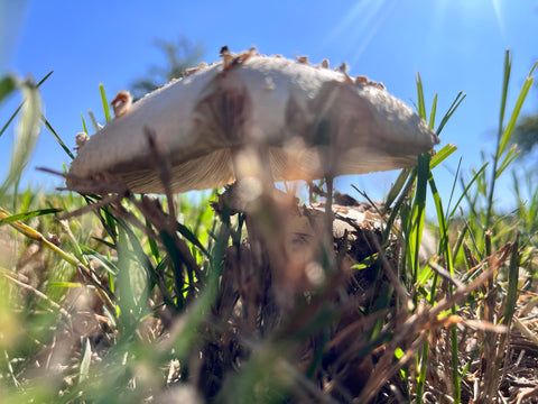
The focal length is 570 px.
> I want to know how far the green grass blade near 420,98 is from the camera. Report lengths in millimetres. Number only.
242
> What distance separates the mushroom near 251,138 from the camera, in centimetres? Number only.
17.2
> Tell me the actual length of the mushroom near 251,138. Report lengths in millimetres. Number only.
111
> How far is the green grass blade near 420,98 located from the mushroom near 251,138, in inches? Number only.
4.0
